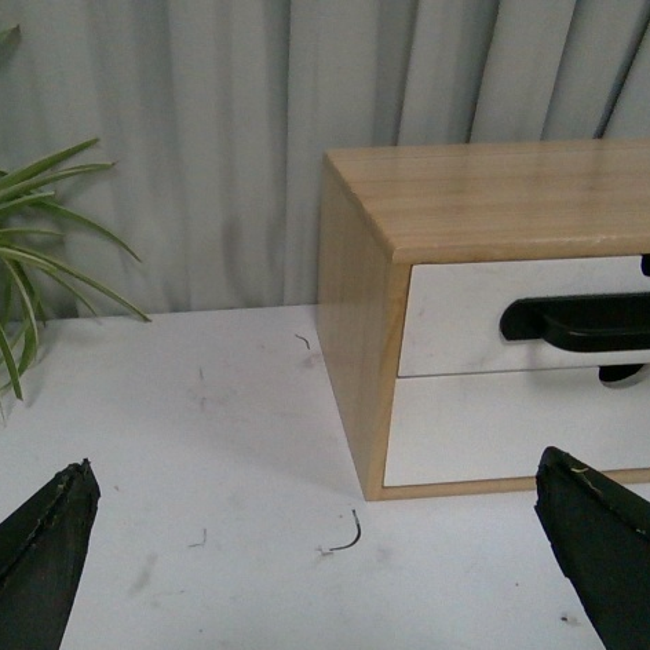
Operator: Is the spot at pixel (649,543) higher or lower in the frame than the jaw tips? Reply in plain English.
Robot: In the frame, the spot at pixel (649,543) appears lower than the jaw tips.
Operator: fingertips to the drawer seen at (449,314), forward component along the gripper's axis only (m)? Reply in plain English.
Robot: The forward offset of the drawer seen at (449,314) from the gripper's fingertips along the gripper's axis is 0.219 metres.
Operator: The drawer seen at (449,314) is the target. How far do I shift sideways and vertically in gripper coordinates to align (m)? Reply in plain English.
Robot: To center the drawer seen at (449,314) on the tool axis, the gripper moves 0.113 metres right and 0.085 metres down.
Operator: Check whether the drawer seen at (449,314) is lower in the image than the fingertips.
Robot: No.
